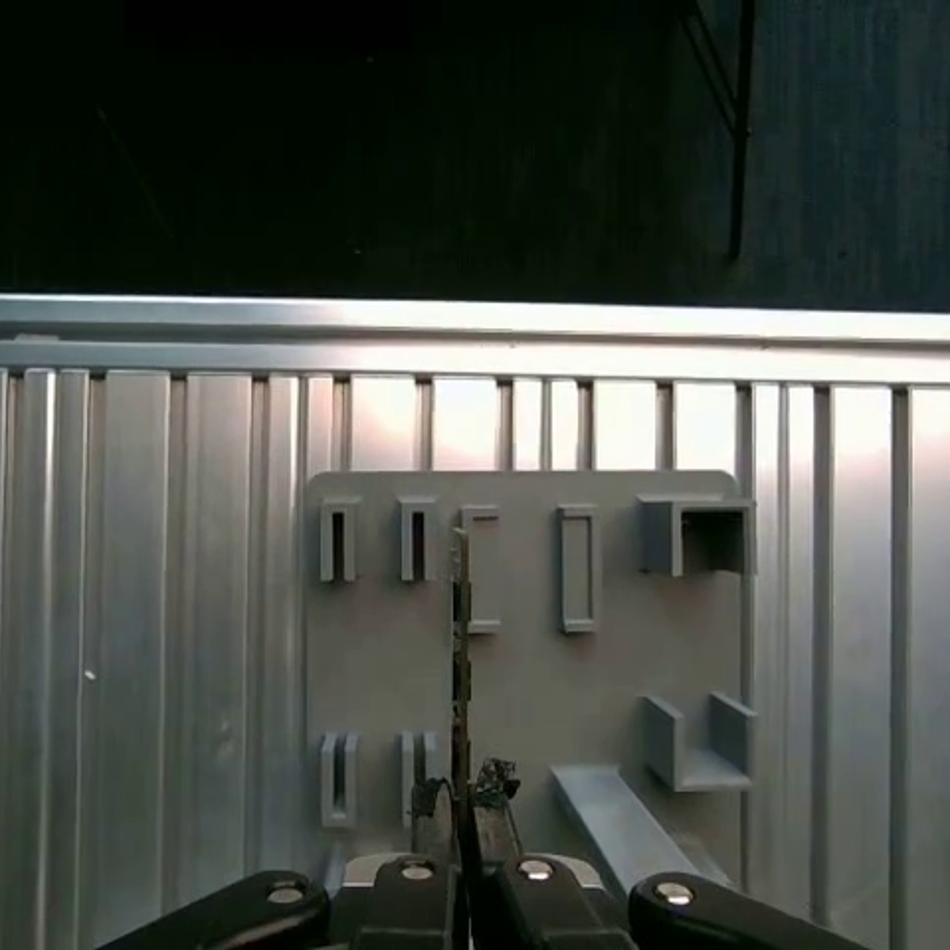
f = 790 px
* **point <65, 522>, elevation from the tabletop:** 0 millimeters
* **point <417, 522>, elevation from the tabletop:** 18 millimeters
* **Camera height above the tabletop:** 379 millimeters
